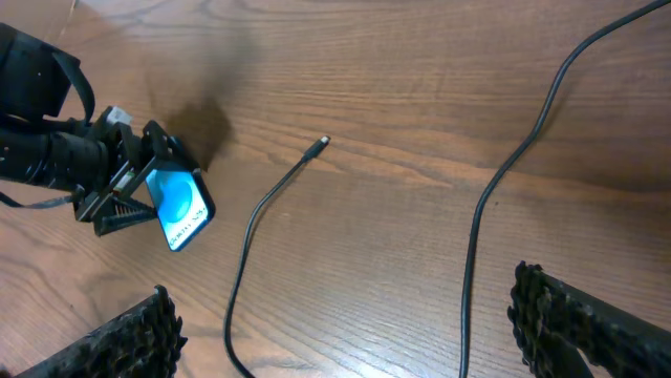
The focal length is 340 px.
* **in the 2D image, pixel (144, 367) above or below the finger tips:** below
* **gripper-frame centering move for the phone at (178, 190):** left by 19.1 cm, then down by 10.5 cm
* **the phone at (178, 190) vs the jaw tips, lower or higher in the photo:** higher
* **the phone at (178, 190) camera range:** 41.7 cm
